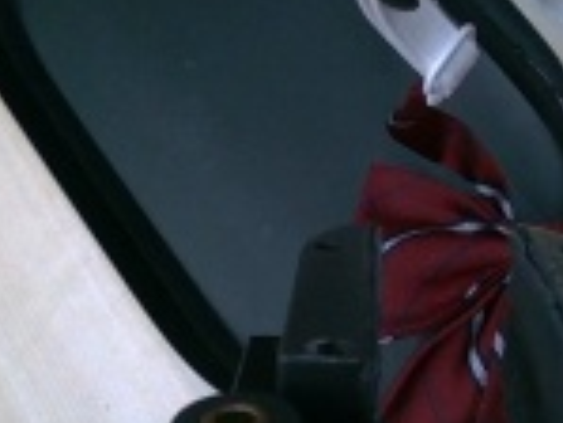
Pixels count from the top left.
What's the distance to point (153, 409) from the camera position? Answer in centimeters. 29.6 centimeters or so.
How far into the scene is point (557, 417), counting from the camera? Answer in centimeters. Roughly 7.7 centimeters from the viewpoint.
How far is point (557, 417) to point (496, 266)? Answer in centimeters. Roughly 15.2 centimeters in a straight line.
